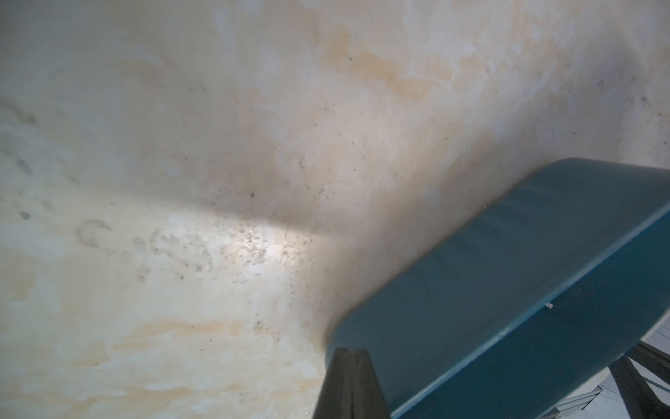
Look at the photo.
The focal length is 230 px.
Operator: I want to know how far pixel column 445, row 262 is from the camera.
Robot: 140 mm, roughly.
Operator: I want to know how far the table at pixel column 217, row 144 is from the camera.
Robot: 91 mm, roughly.
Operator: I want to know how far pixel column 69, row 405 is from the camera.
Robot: 120 mm, roughly.
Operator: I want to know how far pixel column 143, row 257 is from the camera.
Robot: 100 mm, roughly.
